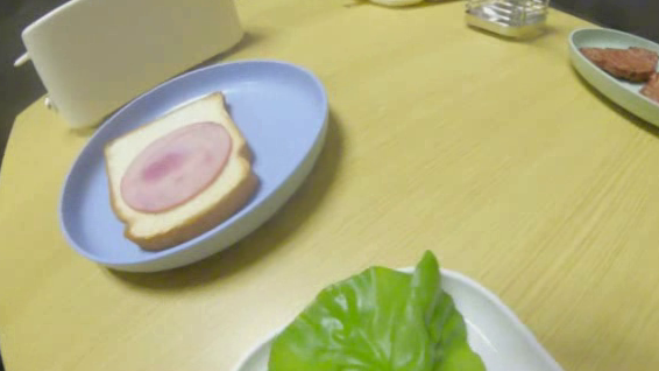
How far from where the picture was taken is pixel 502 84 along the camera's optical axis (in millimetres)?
316

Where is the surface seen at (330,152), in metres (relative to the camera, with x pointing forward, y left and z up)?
(0.276, 0.000, 0.028)

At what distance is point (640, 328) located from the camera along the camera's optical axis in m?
0.142

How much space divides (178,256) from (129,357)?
0.078 m

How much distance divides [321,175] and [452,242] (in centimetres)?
10.1

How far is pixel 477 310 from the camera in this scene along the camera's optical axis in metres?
0.157

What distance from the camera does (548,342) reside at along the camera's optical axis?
15.1cm

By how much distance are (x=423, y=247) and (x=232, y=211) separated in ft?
0.370

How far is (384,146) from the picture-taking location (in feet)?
0.900

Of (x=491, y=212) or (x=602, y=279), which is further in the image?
(x=491, y=212)

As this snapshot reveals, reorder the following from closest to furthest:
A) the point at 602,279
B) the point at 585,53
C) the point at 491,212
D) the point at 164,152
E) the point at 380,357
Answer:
1. the point at 380,357
2. the point at 602,279
3. the point at 491,212
4. the point at 164,152
5. the point at 585,53

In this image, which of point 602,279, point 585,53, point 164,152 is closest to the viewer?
point 602,279

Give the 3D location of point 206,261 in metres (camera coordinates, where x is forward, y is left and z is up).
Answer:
(0.219, 0.076, -0.049)

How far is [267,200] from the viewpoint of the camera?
0.202 metres

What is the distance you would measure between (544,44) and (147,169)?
0.420 m

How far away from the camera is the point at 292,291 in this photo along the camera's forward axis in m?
0.197

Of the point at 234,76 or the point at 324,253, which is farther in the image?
the point at 234,76

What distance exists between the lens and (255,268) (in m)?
0.211

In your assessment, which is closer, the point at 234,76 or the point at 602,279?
the point at 602,279

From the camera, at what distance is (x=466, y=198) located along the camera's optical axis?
0.749 feet

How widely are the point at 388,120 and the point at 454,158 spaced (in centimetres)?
6.8

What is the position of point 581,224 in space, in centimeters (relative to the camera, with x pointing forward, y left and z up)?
(19.8, -15.4, -2.2)

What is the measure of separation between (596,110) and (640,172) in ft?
0.283
